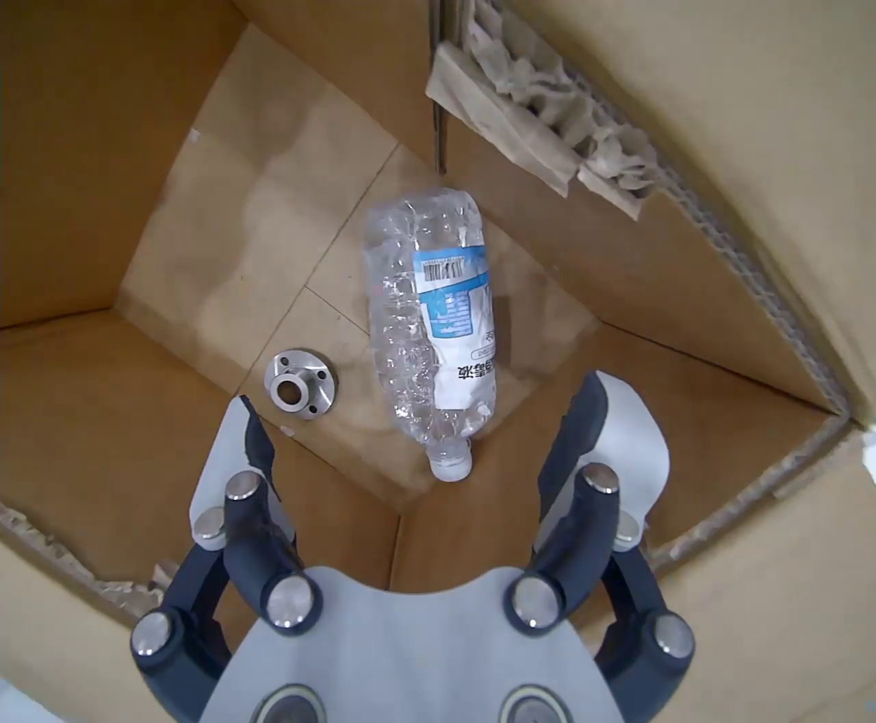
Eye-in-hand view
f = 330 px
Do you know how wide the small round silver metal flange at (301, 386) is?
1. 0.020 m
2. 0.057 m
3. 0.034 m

2. 0.057 m

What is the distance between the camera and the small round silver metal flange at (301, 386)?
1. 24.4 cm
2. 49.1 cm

1. 24.4 cm

